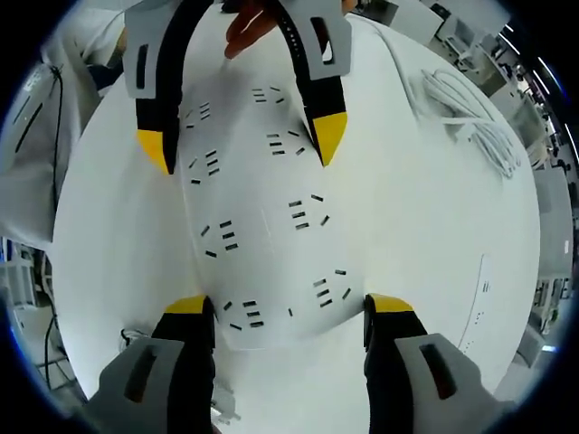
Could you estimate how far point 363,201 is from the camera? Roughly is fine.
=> about 142 mm
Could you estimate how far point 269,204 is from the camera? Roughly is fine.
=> about 107 mm
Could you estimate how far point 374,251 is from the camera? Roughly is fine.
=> about 136 mm
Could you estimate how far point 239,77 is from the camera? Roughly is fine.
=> about 130 mm
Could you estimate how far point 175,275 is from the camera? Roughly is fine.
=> about 123 mm
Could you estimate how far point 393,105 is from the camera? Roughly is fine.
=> about 162 mm
